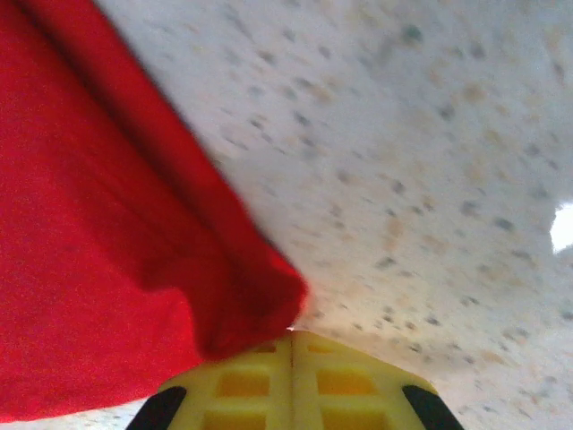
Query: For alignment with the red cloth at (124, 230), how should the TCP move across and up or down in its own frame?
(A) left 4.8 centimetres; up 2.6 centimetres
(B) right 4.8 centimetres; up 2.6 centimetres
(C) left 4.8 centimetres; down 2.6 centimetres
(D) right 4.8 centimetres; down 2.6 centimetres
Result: A
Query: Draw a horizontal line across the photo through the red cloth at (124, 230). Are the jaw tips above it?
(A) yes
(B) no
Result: B
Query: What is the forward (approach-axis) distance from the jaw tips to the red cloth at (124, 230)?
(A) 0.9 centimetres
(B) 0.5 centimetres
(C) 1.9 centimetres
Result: C
